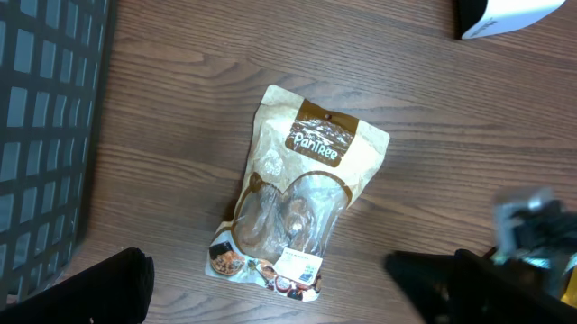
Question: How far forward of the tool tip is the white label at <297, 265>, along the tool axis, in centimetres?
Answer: approximately 17.1 cm

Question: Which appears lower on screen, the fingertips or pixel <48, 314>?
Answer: pixel <48, 314>

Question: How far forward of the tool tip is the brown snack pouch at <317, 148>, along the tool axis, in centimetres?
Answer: approximately 24.0 cm

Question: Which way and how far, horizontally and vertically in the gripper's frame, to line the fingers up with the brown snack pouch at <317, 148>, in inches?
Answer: right: 1.3 in; down: 2.4 in

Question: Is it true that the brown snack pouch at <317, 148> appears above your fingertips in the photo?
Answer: yes

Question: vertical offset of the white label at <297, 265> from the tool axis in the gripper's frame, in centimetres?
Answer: down: 17.4 cm

